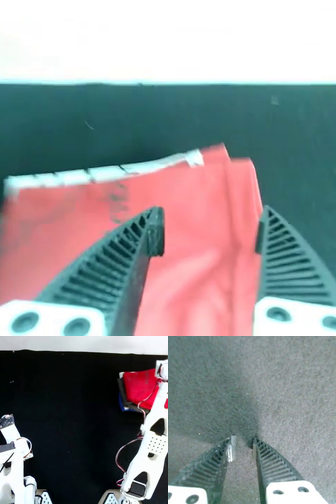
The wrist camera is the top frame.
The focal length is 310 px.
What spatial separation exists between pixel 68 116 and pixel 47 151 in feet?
0.138

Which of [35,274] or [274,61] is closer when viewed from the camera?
[35,274]

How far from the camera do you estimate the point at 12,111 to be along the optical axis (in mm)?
312

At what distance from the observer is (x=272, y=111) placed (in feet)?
1.143

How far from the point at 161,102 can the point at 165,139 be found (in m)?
0.045

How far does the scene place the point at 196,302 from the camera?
246 mm

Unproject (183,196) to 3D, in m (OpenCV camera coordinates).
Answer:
(0.013, 0.025, 0.278)

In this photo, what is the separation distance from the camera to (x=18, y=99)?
1.045 ft

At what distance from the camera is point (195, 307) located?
244mm

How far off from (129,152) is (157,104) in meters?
0.065

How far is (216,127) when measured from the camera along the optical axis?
0.331 meters

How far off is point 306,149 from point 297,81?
0.095 metres

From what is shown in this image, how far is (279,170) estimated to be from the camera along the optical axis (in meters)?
0.317

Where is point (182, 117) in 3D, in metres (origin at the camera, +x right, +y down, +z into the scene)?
(0.015, -0.053, 0.331)

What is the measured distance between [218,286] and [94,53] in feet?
0.828

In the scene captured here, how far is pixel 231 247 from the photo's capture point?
267mm

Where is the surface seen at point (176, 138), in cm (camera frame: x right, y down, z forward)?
(0.9, -2.9, 32.0)

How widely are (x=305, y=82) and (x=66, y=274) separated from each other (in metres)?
0.367

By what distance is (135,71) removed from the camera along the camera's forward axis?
13.87 inches
